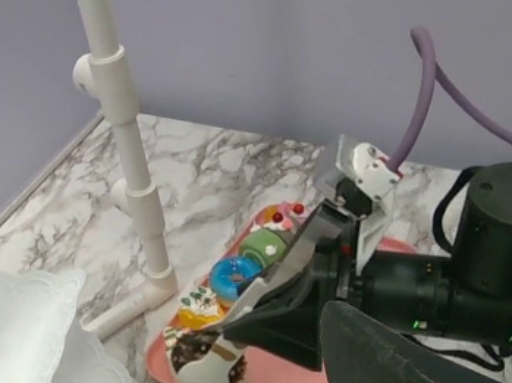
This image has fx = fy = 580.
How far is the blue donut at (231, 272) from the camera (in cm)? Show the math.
Physical size ≈ 6.0 cm
Edges: (215, 293), (247, 258)
Size in pixels = √((247 − 215)² + (293 − 258)²) = 47 px
Distance = focal length × physical size ÷ size in pixels = 580 × 6.0 ÷ 47 = 74.0 cm
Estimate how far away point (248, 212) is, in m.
0.804
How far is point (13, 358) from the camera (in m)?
0.371
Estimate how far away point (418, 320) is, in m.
0.377
